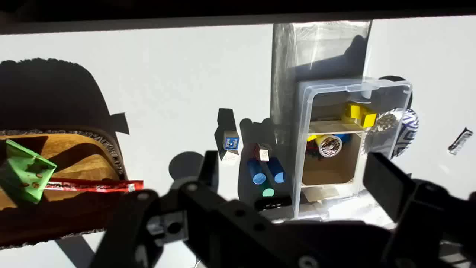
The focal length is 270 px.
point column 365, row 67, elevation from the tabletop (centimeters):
0.0
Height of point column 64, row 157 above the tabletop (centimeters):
1.8
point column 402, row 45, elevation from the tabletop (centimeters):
0.0
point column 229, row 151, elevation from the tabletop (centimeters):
3.0
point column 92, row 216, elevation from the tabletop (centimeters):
3.6
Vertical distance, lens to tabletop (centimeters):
50.8
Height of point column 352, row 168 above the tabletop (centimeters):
7.3
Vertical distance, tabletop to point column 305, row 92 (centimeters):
4.8
